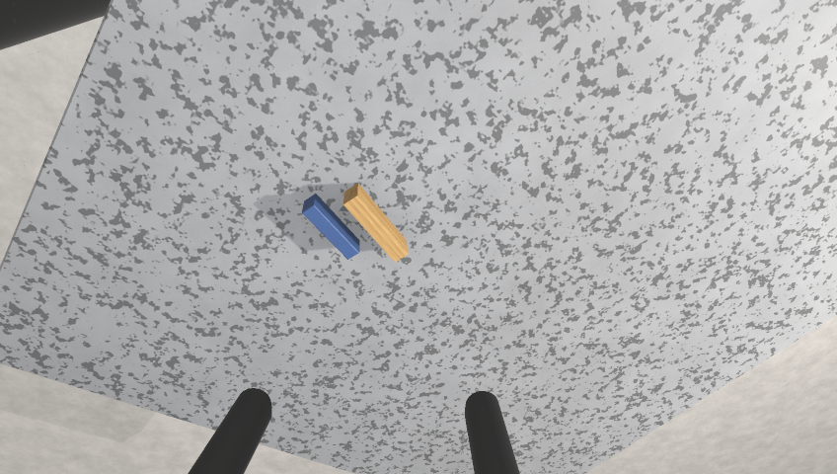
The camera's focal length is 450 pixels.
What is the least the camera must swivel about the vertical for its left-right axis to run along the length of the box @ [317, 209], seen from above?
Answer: 57 degrees
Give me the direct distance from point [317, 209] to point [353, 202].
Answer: 3.0 centimetres
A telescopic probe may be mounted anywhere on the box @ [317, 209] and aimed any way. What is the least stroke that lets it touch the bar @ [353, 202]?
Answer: 1.9 centimetres
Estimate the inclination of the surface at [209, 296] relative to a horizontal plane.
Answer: 0 degrees
